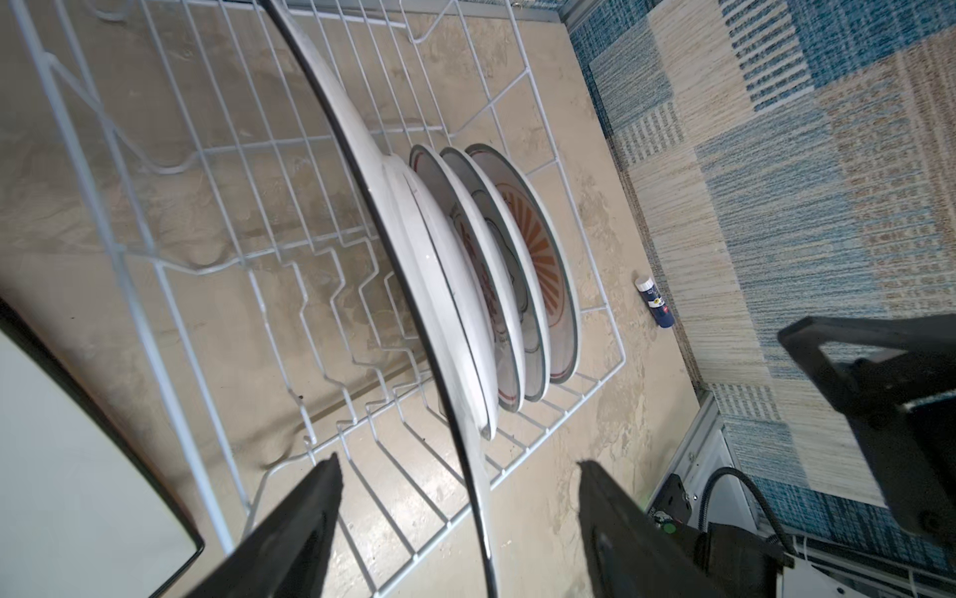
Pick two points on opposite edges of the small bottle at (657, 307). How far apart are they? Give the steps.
Physical size: about 9.7 cm
Edge pixels: (642, 280), (669, 327)
Size in pixels = sqrt((669 - 642)^2 + (327 - 280)^2) = 54 px
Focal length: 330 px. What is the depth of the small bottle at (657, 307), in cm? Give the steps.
Distance = focal length * physical size / size in pixels = 330 * 9.7 / 54 = 59.3 cm
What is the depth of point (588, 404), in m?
0.468
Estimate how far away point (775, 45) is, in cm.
44.8
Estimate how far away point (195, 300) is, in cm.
25.0
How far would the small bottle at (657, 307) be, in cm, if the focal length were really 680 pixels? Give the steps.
Distance = focal length * physical size / size in pixels = 680 * 9.7 / 54 = 122.1 cm
